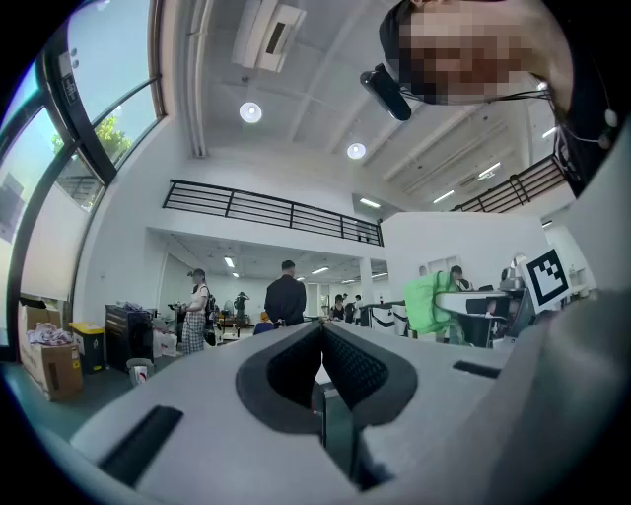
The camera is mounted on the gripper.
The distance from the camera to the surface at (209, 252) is 397.7 centimeters.
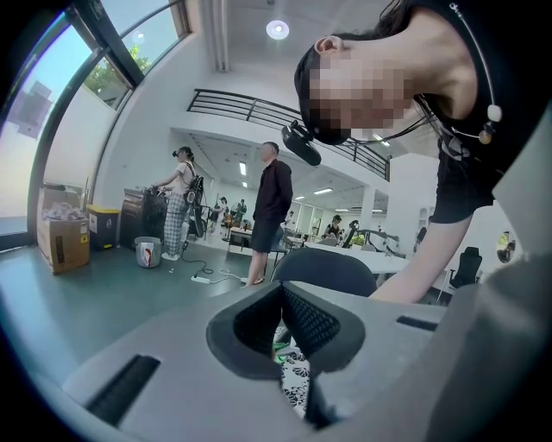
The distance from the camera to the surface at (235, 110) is 235.0 centimeters.
